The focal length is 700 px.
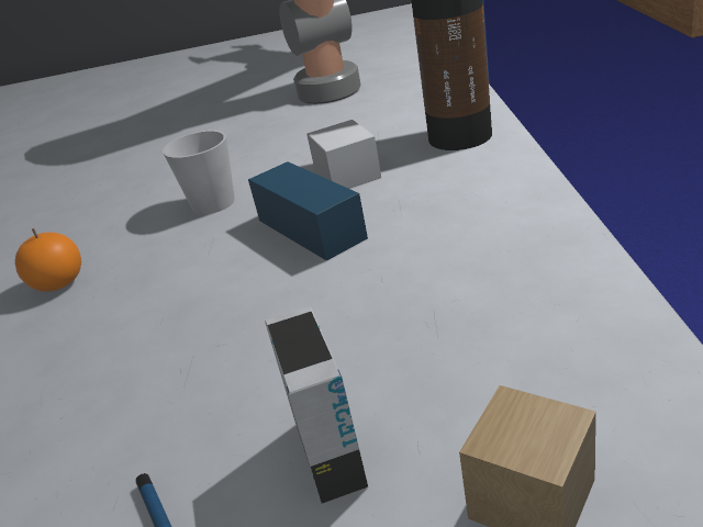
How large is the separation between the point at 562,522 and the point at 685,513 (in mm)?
76

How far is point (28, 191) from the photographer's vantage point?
36.96 inches

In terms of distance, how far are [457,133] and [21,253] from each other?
0.477 m

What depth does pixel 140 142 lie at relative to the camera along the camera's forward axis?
1.027 m

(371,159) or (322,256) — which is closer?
(322,256)

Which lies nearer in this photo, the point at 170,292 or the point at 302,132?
the point at 170,292

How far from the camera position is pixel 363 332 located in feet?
1.820

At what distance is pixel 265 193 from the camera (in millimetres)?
700

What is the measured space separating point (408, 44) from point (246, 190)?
1.764 feet

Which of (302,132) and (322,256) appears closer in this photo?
(322,256)

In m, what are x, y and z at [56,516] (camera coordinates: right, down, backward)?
(-0.190, 0.163, -0.449)

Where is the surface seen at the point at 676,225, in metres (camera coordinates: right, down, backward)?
(0.788, -0.092, -1.700)

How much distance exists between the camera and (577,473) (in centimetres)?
36.0

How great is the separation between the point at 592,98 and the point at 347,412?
2.325 metres

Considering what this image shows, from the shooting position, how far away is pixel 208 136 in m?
0.793

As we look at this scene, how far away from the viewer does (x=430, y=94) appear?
791mm

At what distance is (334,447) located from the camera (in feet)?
1.314

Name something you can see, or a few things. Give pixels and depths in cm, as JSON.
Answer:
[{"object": "block", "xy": [309, 210], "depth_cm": 63.8}, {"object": "cube", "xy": [528, 461], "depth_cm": 35.3}, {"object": "box", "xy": [345, 154], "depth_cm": 75.4}, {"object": "cup", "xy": [202, 170], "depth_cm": 74.8}]
